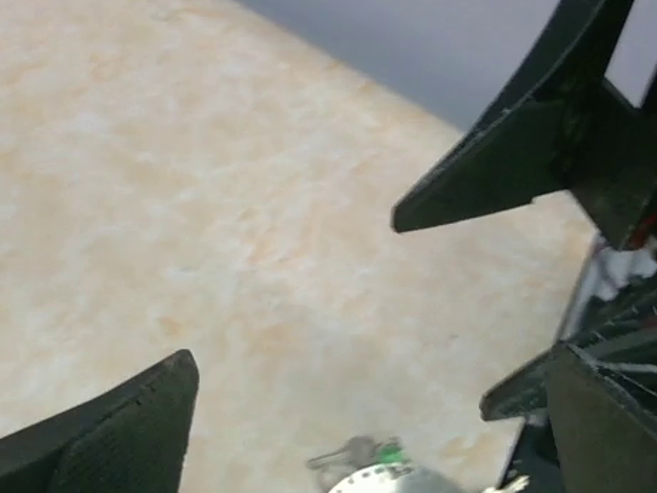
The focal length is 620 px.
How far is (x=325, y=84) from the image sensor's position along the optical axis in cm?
73.3

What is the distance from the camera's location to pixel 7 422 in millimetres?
406

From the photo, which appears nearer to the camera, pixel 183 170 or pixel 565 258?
pixel 183 170

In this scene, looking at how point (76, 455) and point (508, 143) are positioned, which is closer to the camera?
point (76, 455)

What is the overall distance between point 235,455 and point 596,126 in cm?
32.0

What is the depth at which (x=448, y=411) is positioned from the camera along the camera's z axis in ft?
1.586

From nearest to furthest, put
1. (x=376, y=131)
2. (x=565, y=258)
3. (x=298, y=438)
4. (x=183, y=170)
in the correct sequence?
(x=298, y=438)
(x=183, y=170)
(x=565, y=258)
(x=376, y=131)

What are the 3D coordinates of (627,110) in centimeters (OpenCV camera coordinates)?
(10.3, -4.7, 20.6)

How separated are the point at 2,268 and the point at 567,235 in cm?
54.0

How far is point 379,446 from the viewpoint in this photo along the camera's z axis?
450mm

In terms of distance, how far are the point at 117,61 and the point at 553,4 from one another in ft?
1.536

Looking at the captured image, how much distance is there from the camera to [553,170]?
23.6cm

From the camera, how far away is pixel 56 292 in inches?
18.72

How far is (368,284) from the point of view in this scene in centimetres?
55.0

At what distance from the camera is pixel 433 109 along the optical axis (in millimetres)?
808

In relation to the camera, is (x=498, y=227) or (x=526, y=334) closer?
(x=526, y=334)

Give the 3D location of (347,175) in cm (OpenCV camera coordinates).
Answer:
(2.0, -7.2, 63.8)

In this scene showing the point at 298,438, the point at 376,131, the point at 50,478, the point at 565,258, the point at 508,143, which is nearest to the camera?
the point at 50,478

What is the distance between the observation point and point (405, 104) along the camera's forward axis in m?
0.746

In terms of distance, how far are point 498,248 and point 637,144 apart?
424 mm

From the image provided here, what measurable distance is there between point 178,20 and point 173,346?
0.444 metres

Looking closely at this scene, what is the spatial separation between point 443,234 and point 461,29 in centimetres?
27.5

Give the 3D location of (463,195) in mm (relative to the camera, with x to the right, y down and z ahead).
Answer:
(51, -19, 230)
